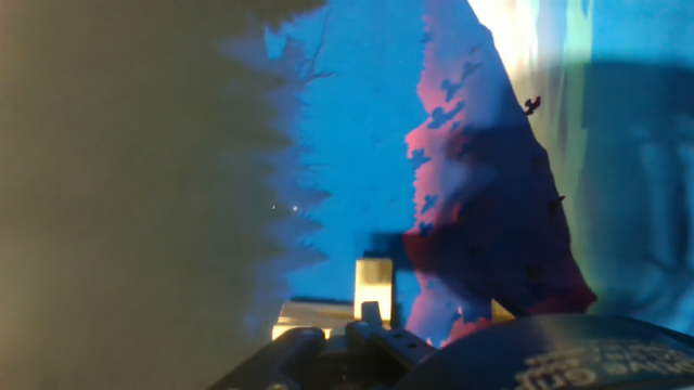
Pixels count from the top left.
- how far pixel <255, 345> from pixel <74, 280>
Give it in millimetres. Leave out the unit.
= 147
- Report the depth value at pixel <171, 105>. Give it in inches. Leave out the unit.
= 14.8
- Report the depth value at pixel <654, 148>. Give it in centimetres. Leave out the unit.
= 38.1
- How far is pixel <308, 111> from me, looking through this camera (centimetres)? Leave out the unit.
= 37.7
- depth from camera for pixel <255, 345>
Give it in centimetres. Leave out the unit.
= 37.8
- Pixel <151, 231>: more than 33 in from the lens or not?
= No
